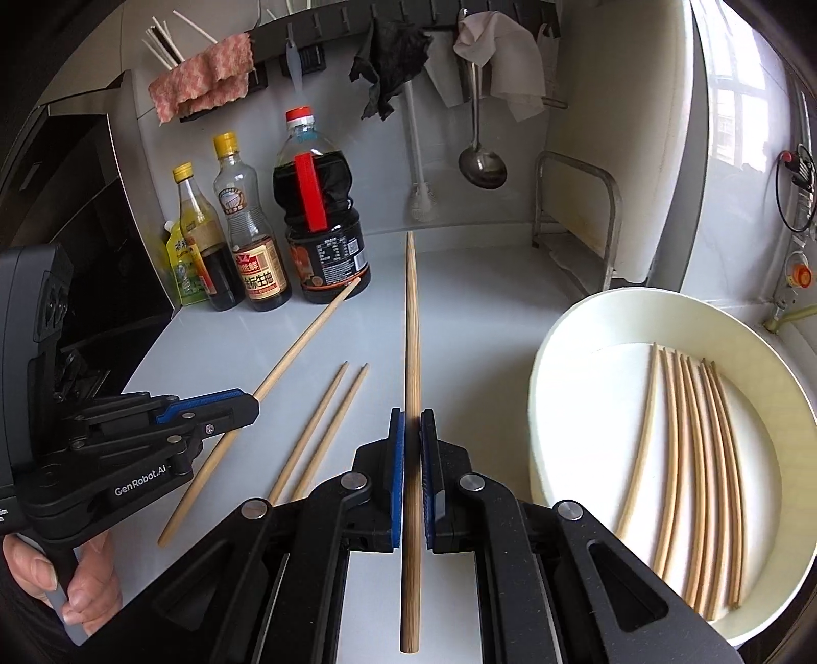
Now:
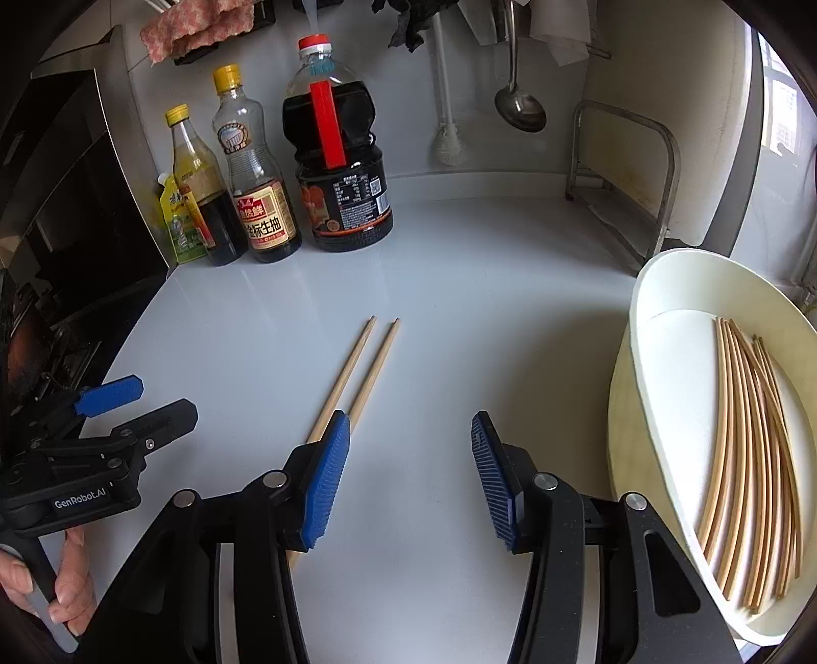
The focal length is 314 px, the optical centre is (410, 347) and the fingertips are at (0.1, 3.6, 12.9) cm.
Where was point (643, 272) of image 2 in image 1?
[568, 313]
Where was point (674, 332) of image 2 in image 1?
[613, 364]
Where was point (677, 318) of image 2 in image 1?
[618, 351]
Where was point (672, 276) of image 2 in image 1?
[606, 314]
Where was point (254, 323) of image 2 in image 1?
[249, 363]
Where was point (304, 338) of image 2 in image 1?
[290, 378]
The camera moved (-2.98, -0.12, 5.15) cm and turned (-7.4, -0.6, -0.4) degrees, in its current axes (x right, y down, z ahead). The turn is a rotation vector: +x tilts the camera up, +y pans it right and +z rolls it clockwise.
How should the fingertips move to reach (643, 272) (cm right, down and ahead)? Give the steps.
Same point in image 1: (568, 313)
Lens distortion: too large to triangulate
Depth ≈ 14.7 cm
Right of the camera ≈ 14.1 cm
Down from the camera ≈ -4.5 cm
Offset = (right, down, depth) - fingertips = (14.1, -4.5, 14.7) - (0.1, 3.6, 12.9) = (14.0, -8.1, 1.8) cm
Between the fingers? no
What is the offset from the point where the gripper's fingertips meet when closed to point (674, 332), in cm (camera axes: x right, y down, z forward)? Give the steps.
Same point in image 1: (613, 364)
Lens distortion: too large to triangulate
Depth ≈ 18.4 cm
Right of the camera ≈ 21.1 cm
Down from the camera ≈ -1.2 cm
Offset = (right, down, depth) - fingertips = (21.1, -1.2, 18.4) - (0.1, 3.6, 12.9) = (21.0, -4.8, 5.5) cm
Between the fingers? no
